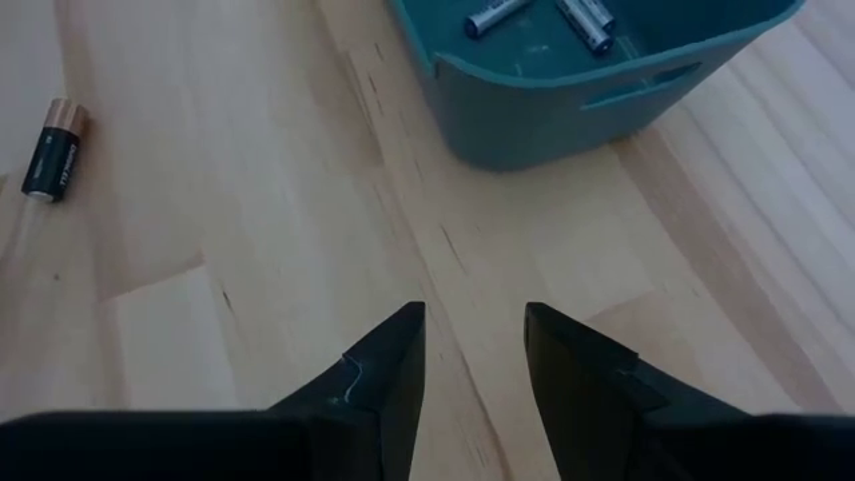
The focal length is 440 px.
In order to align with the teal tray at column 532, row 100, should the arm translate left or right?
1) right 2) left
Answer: 1
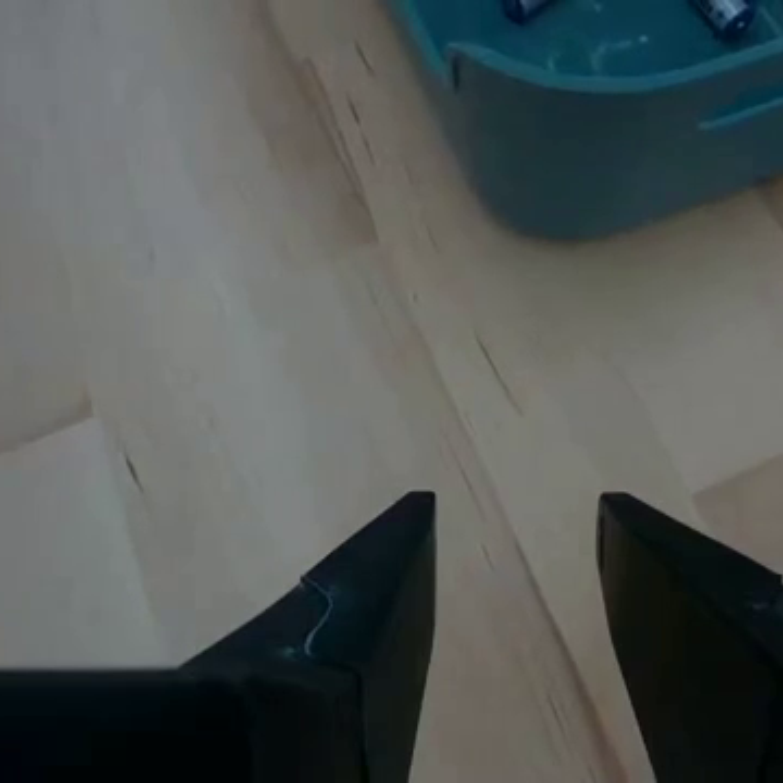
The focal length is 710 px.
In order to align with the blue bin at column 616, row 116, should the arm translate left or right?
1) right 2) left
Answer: 1
